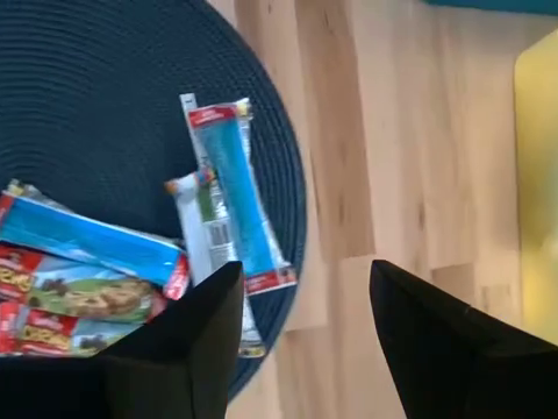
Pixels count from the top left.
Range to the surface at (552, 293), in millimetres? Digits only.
276
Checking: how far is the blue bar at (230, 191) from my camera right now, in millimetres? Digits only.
246
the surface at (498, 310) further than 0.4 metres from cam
no
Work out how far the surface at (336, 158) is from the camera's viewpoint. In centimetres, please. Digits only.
28.2
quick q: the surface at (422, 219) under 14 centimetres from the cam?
no
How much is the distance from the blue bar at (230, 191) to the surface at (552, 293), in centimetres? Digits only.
24.4
